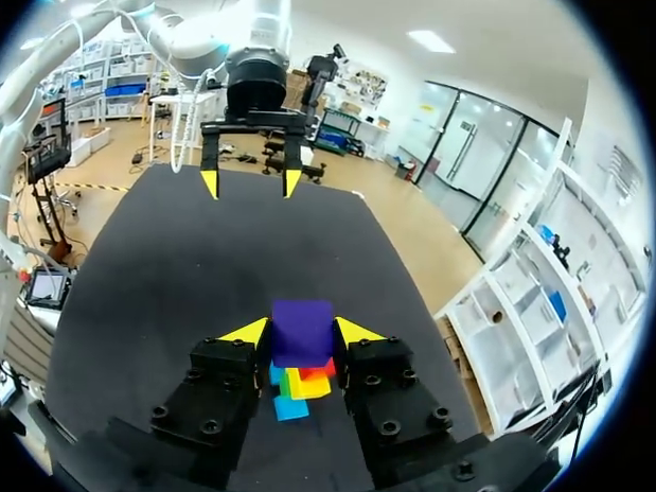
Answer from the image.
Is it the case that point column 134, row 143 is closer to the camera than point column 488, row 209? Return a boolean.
true
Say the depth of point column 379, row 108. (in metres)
4.12m
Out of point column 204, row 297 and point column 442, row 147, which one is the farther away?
point column 442, row 147
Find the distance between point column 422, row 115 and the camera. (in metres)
4.17m
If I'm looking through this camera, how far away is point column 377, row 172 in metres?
4.01m
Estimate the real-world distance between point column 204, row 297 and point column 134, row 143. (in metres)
3.14m
